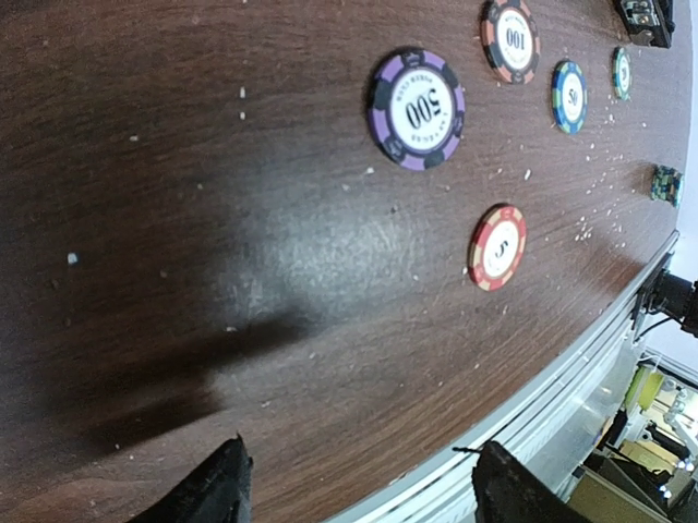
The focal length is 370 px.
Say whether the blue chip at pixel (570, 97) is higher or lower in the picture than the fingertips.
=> Higher
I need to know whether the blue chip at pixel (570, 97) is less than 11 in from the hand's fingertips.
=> Yes
